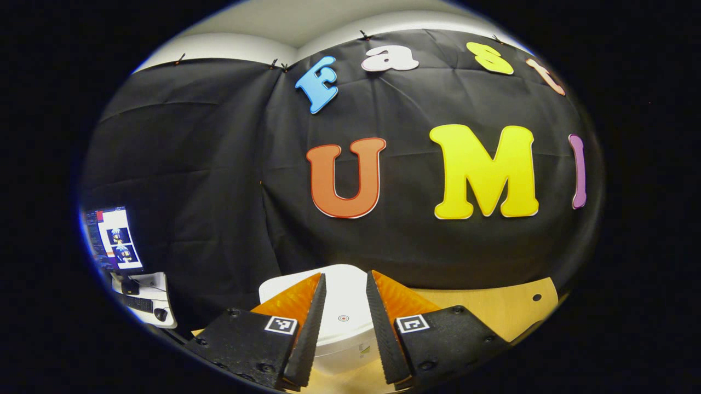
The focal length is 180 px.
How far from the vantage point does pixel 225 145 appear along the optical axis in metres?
0.592

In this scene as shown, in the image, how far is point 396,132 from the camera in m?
0.474

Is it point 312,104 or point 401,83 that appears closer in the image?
point 401,83

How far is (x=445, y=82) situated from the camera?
369 millimetres

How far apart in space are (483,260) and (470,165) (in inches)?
12.03

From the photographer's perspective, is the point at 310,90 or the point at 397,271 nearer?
the point at 397,271

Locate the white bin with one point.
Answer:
(344, 314)

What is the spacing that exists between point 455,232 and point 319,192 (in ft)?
1.520

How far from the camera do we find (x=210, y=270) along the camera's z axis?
576 millimetres

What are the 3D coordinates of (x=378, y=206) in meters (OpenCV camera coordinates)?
(0.087, 0.018, 0.511)

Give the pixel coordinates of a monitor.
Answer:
[112, 238]

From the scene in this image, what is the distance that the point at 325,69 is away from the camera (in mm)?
567

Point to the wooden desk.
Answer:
(493,307)

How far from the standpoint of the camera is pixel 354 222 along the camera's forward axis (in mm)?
553

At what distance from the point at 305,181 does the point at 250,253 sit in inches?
18.63

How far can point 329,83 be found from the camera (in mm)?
575

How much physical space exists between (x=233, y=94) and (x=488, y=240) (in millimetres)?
1186

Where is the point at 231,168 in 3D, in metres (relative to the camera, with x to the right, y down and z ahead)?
(-0.513, -0.160, 0.626)

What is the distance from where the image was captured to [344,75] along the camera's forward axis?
53.9 cm

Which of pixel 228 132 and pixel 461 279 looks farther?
pixel 228 132
